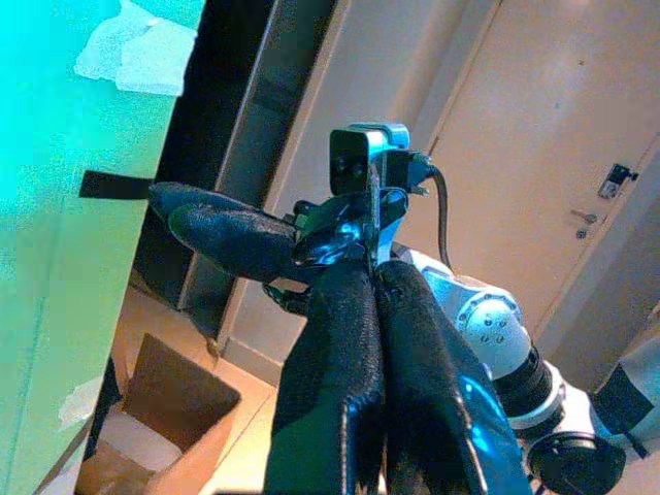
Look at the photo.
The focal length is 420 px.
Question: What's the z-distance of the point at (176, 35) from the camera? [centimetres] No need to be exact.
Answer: 29 cm.

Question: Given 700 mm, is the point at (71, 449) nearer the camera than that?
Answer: Yes.

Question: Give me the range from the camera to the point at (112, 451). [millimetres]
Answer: 779 mm.

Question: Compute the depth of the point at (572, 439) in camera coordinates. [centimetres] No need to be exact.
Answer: 27 cm.

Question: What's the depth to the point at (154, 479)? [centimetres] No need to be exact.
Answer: 76 cm.

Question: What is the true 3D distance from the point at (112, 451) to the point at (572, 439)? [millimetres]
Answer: 804 mm.

